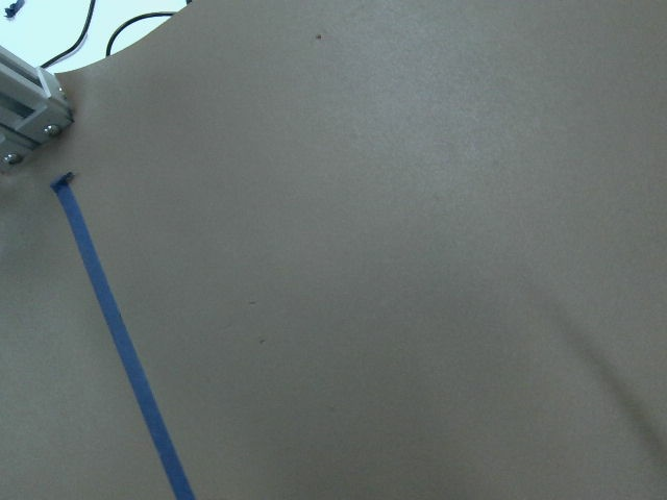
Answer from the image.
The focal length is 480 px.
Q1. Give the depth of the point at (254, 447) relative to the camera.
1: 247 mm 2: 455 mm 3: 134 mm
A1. 1: 247 mm

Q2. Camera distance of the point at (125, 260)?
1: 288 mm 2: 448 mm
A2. 1: 288 mm

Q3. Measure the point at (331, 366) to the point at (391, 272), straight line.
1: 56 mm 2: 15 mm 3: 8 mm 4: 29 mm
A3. 1: 56 mm

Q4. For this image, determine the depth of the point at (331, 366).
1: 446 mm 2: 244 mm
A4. 2: 244 mm

